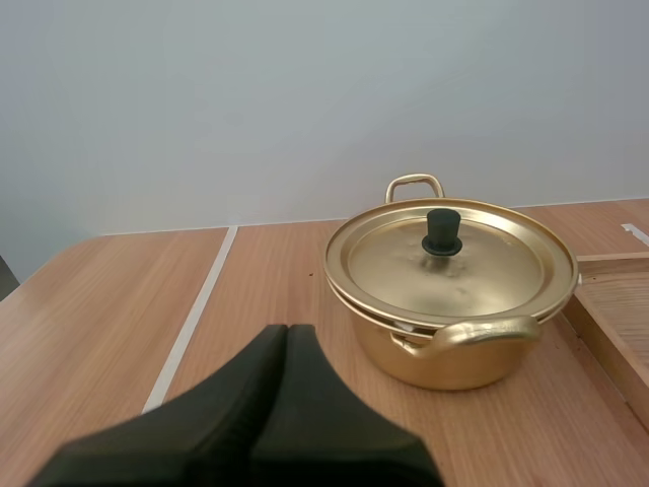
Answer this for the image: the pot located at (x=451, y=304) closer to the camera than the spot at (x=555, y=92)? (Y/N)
Y
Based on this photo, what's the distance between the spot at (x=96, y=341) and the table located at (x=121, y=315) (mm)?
Approx. 34 millimetres
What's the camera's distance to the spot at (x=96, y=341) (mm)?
Approx. 337 millimetres
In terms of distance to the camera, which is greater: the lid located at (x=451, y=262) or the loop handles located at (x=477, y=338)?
The lid
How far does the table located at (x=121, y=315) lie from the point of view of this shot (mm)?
Approx. 366 millimetres
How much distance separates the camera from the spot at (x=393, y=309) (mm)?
Approx. 232 millimetres
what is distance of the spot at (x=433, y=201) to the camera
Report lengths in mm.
Approx. 352 millimetres
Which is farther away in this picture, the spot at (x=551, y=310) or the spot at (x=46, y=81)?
The spot at (x=46, y=81)
